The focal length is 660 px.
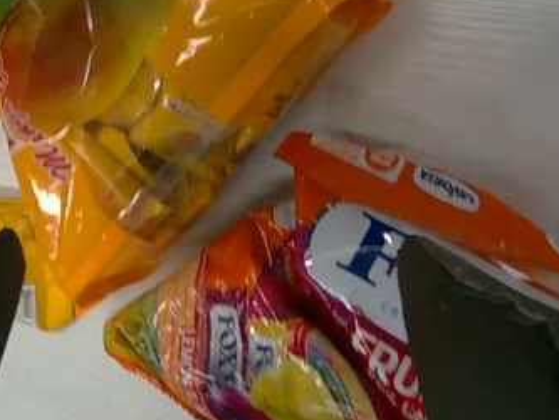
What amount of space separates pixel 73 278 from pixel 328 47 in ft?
0.361

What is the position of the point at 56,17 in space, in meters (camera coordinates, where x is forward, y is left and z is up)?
(0.183, 0.065, 0.056)

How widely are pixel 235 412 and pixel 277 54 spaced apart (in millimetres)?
116

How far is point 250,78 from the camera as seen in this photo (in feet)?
0.561

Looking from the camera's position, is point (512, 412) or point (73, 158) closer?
point (512, 412)

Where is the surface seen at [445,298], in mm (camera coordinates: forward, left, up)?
(120, -29, -15)

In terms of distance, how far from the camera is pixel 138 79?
0.593ft

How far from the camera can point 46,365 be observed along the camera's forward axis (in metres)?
0.320

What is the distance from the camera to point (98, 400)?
31.2 cm

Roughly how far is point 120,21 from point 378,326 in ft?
0.385

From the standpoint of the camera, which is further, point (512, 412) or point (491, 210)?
point (491, 210)

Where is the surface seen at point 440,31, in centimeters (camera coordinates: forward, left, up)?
(21.4, -5.2, 5.8)

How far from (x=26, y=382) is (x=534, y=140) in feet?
0.864

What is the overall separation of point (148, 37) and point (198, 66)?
0.65 inches

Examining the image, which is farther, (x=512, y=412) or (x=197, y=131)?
(x=197, y=131)

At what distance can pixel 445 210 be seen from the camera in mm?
201

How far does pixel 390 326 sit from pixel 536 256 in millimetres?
47

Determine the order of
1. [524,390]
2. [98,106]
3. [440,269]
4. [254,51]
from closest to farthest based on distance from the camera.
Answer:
[524,390], [440,269], [254,51], [98,106]

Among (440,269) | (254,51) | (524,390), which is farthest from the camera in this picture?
(254,51)

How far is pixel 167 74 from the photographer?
0.175 meters

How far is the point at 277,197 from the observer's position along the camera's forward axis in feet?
0.817

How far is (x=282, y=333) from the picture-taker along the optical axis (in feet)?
0.689

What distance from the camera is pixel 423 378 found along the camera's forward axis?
13.3cm
